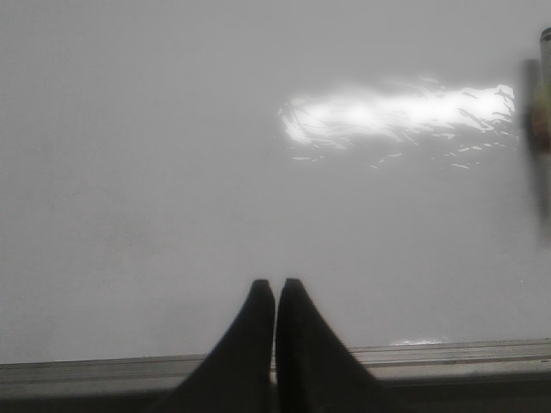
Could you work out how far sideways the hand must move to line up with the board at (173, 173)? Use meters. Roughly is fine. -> left: 0.07
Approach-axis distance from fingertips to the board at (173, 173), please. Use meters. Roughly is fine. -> 0.17
